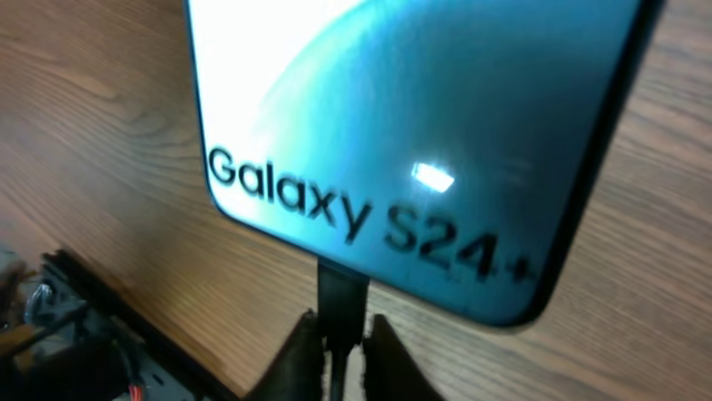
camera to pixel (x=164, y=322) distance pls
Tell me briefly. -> Pixel (x=164, y=322) has a depth from the camera of 35.7 cm.
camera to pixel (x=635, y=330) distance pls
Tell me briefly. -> Pixel (x=635, y=330) has a depth from the camera of 19.1 cm.
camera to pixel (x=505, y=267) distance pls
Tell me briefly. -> Pixel (x=505, y=267) has a depth from the camera of 5.7 cm.
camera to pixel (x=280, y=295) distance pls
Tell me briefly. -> Pixel (x=280, y=295) has a depth from the camera of 28.8 cm.
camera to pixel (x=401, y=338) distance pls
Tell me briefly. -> Pixel (x=401, y=338) has a depth from the camera of 25.0 cm.
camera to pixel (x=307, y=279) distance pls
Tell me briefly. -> Pixel (x=307, y=279) has a depth from the camera of 27.4 cm.
